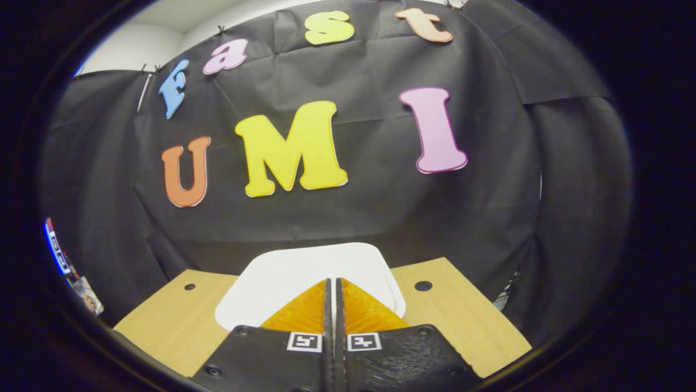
How far does the surface at (x=404, y=54) lie from the point of view of this shot?
a: 49.8 cm
b: 83.5 cm
c: 140.0 cm
d: 29.7 cm
=> a
Straight-line distance, the surface at (x=378, y=186) to the surface at (x=296, y=243)?
a: 75.6 cm
b: 34.5 cm
=> b
Where along the depth axis is the surface at (x=378, y=186), counting from the camera?
a: 58.6 cm
b: 30.3 cm
=> a
How far is the surface at (x=432, y=266) from me, looking through this camera?
a: 39.1 cm
b: 63.1 cm
=> b
which is nearer, the surface at (x=296, y=243) or the surface at (x=432, y=136)
a: the surface at (x=296, y=243)
b: the surface at (x=432, y=136)
=> b
Tell me how far into the scene the surface at (x=482, y=292) sits, measured from the camera.
a: 230.0 cm
b: 120.6 cm
c: 63.3 cm
=> c
